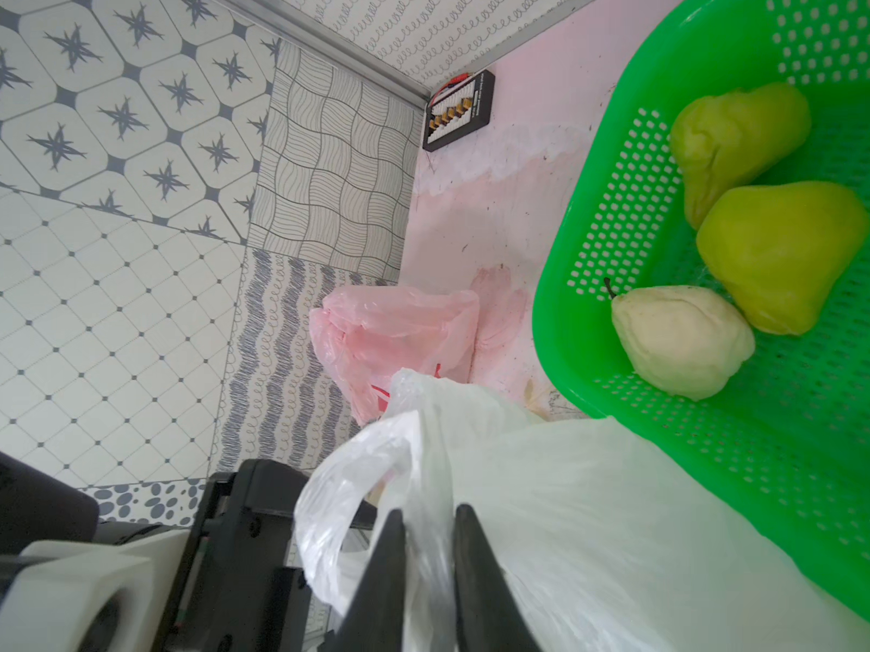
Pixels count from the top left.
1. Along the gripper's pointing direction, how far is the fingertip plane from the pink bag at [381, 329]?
30.5 cm
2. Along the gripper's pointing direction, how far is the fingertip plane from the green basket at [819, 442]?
10.9 cm
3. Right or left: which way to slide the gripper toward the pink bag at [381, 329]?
left
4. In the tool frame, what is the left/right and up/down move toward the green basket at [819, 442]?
right 24.2 cm, down 7.6 cm
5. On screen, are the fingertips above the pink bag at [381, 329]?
no
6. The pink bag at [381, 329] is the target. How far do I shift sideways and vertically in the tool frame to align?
left 5.3 cm, down 10.8 cm
